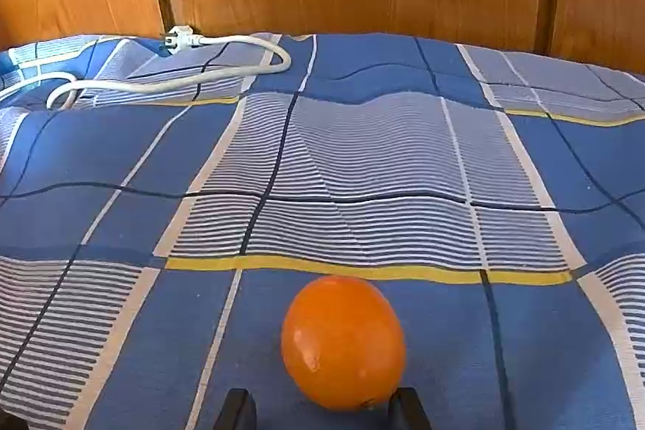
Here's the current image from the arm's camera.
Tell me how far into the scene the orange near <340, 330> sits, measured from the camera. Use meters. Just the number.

0.114

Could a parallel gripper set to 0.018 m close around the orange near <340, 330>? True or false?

false

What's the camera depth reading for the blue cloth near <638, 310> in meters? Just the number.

0.138

